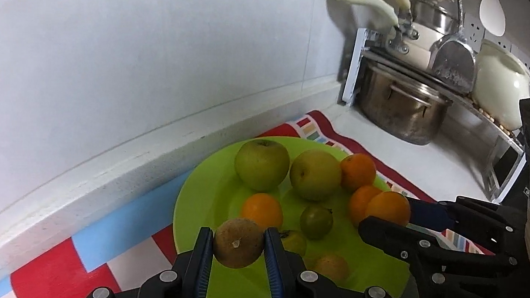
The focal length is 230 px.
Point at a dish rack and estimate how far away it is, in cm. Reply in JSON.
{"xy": [367, 47], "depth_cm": 32.3}
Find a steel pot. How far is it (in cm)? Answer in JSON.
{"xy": [399, 104], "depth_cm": 30.4}
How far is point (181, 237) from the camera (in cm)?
16.3
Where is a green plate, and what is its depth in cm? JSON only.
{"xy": [213, 194], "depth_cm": 20.2}
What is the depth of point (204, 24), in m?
0.169
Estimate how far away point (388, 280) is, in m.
0.138
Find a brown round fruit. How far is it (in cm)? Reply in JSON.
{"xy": [239, 237], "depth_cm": 10.9}
